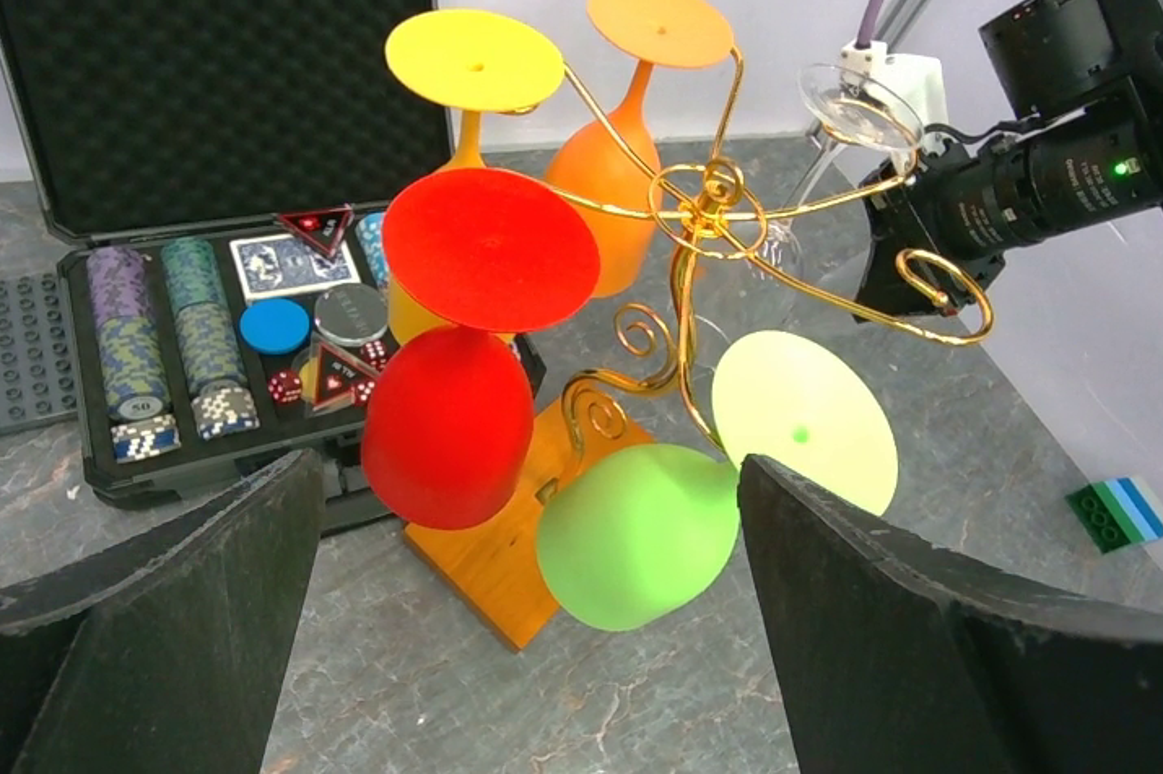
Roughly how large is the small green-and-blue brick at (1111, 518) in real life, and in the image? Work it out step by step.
True size ≈ 7.9 cm
Edge pixels: (1086, 533), (1155, 495)
Apparent size = √((1155 − 1086)² + (533 − 495)²) = 79 px
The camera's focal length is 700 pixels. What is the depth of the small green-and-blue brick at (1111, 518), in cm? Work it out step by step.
Distance = focal length × true size ÷ apparent size = 700 × 7.9 ÷ 79 = 70.0 cm
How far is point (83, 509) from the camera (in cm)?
48.1
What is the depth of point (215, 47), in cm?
55.8
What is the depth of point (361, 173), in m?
0.63
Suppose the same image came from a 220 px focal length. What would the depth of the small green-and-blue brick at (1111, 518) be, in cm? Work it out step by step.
Distance = focal length × true size ÷ apparent size = 220 × 7.9 ÷ 79 = 22.0 cm
